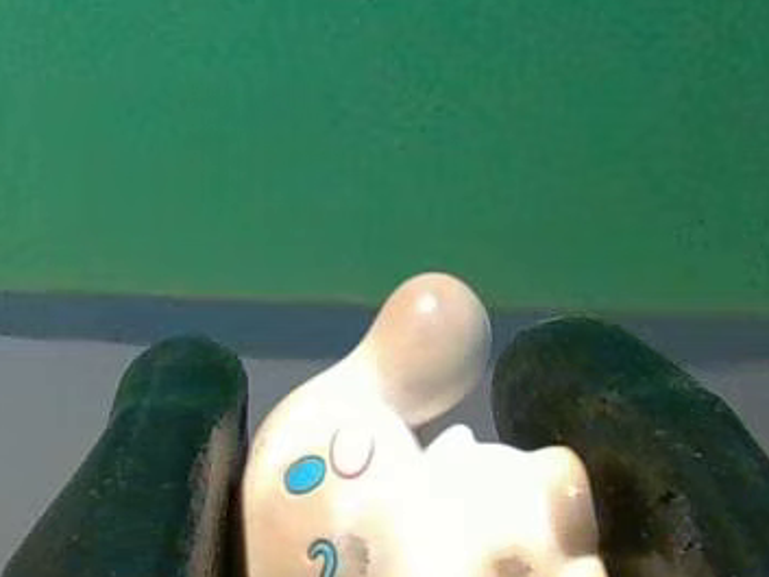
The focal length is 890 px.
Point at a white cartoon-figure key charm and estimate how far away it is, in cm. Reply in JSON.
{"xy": [404, 562], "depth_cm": 7.5}
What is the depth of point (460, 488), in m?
0.077
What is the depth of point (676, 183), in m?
0.291
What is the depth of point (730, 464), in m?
0.066
